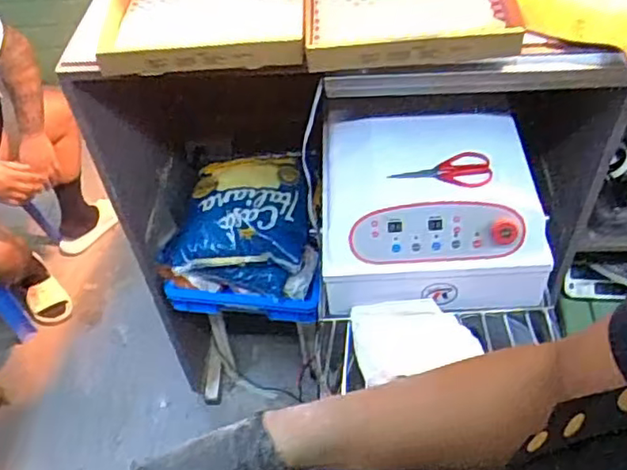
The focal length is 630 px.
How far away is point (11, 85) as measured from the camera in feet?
5.592

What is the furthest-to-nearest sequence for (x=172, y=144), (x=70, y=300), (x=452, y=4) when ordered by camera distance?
(x=70, y=300)
(x=172, y=144)
(x=452, y=4)

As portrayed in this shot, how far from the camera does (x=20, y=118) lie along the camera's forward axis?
1.780 meters

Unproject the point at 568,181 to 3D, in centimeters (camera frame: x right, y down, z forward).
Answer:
(46.0, -9.6, 112.9)

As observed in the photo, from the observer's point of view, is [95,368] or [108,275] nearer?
[95,368]

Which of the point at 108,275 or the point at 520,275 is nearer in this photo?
the point at 520,275

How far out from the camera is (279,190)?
55.01 inches

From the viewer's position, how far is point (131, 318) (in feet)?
6.388

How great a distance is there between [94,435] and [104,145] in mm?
995

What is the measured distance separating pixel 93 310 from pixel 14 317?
0.782 feet

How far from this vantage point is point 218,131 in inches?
54.34

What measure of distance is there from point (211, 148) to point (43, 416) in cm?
93.0

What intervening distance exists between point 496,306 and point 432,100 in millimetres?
367

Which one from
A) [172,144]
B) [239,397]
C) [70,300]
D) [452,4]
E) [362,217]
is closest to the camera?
[362,217]

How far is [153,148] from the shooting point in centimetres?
143.6

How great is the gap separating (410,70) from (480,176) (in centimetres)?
20.6

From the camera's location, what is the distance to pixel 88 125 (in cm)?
109.9

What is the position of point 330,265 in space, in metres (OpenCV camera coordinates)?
(0.028, 0.050, 1.018)

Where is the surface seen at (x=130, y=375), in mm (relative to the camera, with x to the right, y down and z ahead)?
(-540, 414, 1846)

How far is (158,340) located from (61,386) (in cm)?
30.0

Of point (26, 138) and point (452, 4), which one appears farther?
point (26, 138)

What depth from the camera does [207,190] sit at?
1380 millimetres

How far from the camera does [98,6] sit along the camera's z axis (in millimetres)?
1415
